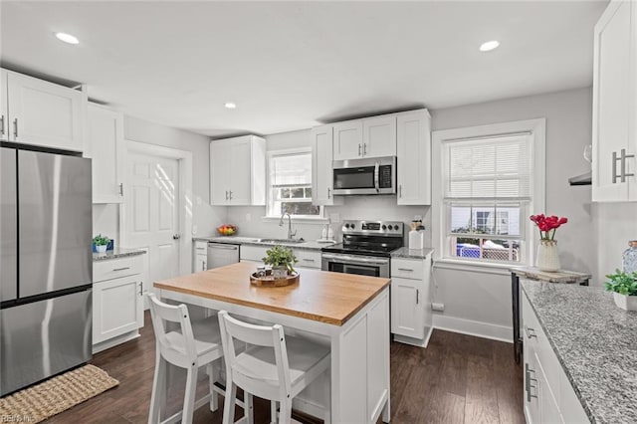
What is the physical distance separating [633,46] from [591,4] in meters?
0.73

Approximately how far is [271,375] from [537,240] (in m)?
3.06

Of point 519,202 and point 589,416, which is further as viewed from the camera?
point 519,202

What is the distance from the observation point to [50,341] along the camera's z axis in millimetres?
2488

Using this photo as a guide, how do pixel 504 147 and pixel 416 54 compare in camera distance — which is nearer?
pixel 416 54

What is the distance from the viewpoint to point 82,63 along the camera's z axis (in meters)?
2.45

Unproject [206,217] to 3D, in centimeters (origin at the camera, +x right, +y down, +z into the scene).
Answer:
(-178, 9, 488)

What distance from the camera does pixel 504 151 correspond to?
3350 mm

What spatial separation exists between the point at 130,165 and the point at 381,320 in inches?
144

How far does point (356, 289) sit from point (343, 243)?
207cm

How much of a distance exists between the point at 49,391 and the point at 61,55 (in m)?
2.54

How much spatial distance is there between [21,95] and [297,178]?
302 cm

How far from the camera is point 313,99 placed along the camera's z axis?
3.25 m

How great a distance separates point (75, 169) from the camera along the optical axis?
2.63 meters

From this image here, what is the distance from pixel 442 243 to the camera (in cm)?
365

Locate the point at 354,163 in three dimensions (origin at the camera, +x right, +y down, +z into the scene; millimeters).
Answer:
(443, -588, 3750)

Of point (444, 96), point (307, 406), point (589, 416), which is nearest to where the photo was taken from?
point (589, 416)

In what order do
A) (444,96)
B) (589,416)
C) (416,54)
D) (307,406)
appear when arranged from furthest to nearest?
(444,96), (416,54), (307,406), (589,416)

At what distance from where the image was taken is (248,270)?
248 centimetres

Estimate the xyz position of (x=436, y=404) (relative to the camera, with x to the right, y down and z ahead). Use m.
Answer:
(0.85, 1.39, 2.21)

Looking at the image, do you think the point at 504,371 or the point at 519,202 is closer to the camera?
the point at 504,371

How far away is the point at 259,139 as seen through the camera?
4.68 m

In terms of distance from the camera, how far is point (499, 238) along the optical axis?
339 cm
